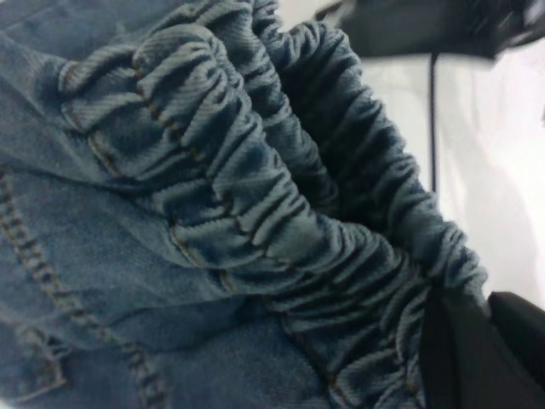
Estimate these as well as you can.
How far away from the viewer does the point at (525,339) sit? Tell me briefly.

10.2 centimeters.

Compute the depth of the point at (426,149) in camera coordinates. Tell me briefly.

Roughly 47.1 centimeters from the viewpoint.

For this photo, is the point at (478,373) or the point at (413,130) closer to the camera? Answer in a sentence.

The closer one is the point at (478,373).

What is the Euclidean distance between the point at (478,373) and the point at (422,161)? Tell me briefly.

About 39.7 centimeters, straight-line.

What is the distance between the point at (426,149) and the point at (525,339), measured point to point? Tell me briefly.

38.7 centimeters

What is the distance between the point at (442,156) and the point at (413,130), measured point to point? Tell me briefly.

Around 4.1 centimeters.

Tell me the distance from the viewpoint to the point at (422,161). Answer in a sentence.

I'd say 46.8 centimeters.

